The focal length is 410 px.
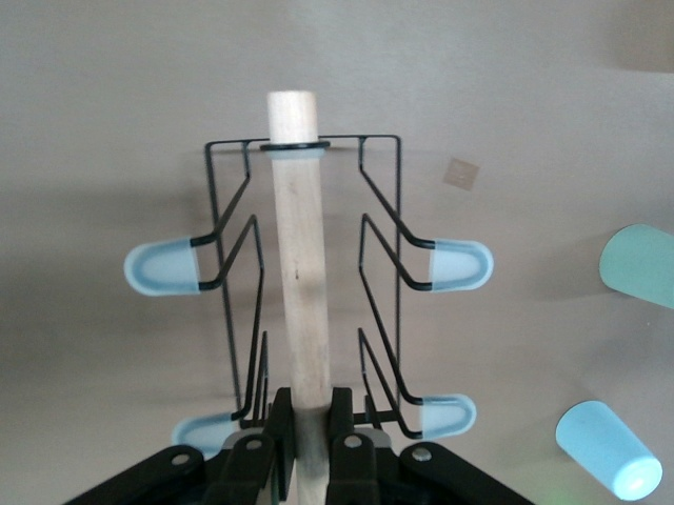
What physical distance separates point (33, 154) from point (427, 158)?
0.318 m

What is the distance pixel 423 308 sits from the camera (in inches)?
16.20

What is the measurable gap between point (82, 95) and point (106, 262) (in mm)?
133

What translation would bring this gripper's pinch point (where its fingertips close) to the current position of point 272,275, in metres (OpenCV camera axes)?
(-0.052, -0.046, 0.208)

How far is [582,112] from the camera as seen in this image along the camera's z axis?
1.245ft

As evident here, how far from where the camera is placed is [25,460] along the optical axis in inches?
15.15

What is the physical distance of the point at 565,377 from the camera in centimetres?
47.4

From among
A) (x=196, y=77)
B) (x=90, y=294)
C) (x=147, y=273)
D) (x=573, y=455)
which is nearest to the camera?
(x=147, y=273)

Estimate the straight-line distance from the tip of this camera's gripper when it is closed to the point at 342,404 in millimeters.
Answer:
24

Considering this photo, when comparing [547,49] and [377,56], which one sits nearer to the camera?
[377,56]

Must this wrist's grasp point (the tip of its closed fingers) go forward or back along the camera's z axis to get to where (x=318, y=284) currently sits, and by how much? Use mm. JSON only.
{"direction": "back", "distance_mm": 29}

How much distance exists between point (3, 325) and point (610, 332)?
61.0 cm

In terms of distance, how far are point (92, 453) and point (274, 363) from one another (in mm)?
199

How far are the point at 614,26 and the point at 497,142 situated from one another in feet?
0.465

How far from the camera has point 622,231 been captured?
424mm

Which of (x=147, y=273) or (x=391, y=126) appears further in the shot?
(x=391, y=126)

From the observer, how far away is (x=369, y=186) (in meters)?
0.364

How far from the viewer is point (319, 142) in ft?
0.397

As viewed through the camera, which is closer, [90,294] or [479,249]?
[479,249]

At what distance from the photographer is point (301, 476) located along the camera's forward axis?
147 mm

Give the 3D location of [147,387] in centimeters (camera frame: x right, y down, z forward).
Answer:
(-18.2, 12.4, 38.4)

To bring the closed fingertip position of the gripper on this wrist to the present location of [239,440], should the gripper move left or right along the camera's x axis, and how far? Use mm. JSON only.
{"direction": "left", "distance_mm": 19}

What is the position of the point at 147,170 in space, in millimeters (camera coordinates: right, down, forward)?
(-155, -70, 328)

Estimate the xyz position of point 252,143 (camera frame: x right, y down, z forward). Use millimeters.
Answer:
(-73, -94, 336)

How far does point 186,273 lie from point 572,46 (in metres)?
0.390

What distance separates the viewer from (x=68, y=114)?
1.004 ft

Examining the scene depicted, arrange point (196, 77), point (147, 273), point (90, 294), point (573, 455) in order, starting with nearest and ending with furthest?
point (147, 273) → point (196, 77) → point (90, 294) → point (573, 455)
